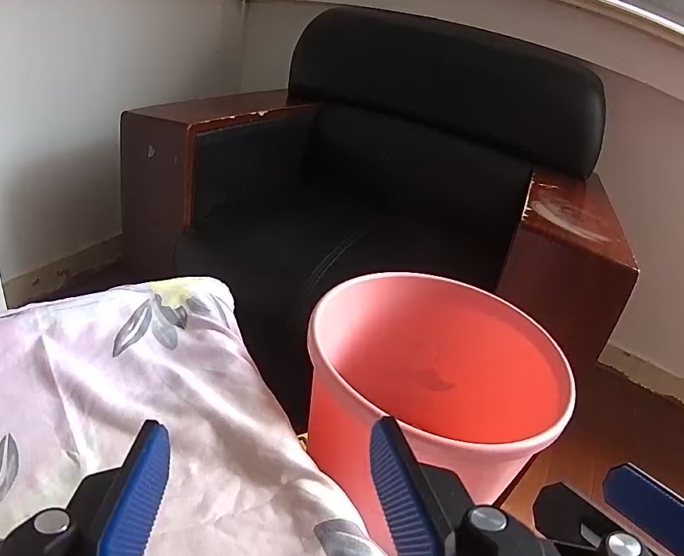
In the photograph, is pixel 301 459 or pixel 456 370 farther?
pixel 456 370

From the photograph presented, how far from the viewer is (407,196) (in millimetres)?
1079

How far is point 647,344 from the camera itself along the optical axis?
4.065 feet

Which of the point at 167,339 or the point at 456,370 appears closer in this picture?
the point at 167,339

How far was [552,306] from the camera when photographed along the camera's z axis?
60.3cm

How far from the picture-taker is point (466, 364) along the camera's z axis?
0.48m

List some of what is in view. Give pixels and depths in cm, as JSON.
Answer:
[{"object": "black armchair", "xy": [394, 185], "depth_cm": 108.8}, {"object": "pink bin", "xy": [441, 380], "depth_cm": 50.0}]

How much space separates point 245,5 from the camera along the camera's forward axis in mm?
1432

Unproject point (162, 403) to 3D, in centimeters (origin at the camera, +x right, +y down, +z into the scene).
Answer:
(-12.1, 8.6, 30.4)

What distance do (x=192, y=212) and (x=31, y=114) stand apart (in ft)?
1.83

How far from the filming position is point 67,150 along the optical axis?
42.46 inches

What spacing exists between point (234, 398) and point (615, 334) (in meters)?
1.33

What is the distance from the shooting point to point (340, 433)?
325mm

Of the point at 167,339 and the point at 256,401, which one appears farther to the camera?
the point at 167,339

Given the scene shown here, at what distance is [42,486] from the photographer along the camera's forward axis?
227 millimetres

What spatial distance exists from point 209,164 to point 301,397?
44.6 cm

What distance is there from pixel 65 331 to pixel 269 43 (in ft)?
4.61

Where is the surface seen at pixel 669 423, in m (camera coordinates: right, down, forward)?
(0.997, 0.403, 1.143)
